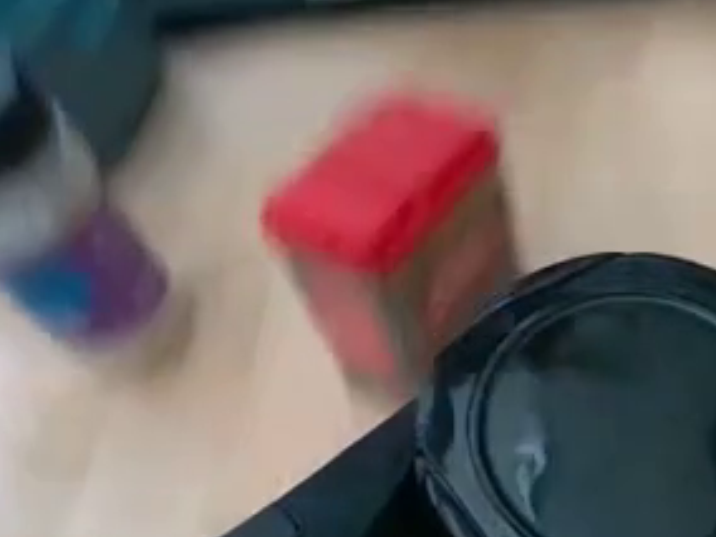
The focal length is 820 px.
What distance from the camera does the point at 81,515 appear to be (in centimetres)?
28.6

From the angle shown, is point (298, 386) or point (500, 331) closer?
point (500, 331)

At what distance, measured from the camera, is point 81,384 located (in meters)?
0.326

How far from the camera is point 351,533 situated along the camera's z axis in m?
0.071

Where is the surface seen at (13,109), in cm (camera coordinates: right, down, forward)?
(-9.4, -4.4, 25.9)

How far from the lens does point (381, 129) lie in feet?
0.811

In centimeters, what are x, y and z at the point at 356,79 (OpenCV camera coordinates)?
(0.2, -9.2, 41.3)

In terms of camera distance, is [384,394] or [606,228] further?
[606,228]

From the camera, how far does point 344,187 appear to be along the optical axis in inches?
9.21

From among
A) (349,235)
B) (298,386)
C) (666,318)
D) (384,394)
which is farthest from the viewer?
(298,386)

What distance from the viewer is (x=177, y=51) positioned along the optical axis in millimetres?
474

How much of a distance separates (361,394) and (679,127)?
6.83 inches

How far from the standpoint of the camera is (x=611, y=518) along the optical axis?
0.236ft

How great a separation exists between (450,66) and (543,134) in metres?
0.074

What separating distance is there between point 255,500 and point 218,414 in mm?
39

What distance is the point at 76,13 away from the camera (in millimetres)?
386

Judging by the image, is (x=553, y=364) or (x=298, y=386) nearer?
(x=553, y=364)

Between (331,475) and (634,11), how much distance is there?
368mm

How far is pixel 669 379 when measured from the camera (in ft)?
0.256

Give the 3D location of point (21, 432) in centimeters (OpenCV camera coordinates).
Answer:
(-11.6, 5.9, 31.9)

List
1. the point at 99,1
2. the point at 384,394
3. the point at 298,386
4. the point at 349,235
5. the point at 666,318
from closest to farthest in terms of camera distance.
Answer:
the point at 666,318
the point at 349,235
the point at 384,394
the point at 298,386
the point at 99,1

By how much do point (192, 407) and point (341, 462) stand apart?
223mm

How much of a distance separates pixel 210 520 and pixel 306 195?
0.361ft
